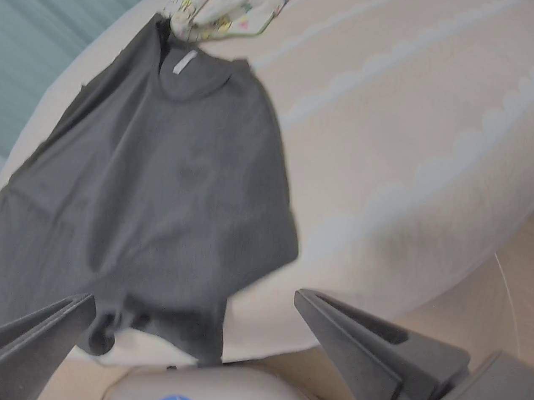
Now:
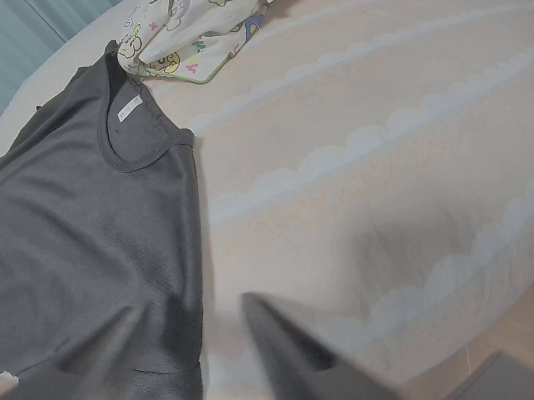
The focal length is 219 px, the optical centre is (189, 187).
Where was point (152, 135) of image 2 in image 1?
[213, 74]
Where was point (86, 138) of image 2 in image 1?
[140, 96]
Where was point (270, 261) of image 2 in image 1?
[362, 129]
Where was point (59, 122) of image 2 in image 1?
[106, 95]
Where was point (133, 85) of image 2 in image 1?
[182, 49]
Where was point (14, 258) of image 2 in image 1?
[73, 211]
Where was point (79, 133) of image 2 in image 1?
[131, 95]
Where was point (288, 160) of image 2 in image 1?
[351, 67]
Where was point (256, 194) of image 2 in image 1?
[333, 90]
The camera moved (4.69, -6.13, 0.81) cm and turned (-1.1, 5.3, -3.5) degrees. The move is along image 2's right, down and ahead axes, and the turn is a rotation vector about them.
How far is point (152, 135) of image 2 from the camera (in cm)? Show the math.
Match in image 1: (213, 74)
Lens distortion: too large to triangulate
Estimated depth ≈ 17.6 cm
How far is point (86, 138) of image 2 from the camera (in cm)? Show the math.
Match in image 1: (140, 96)
Lens distortion: too large to triangulate
Estimated depth ≈ 22.3 cm
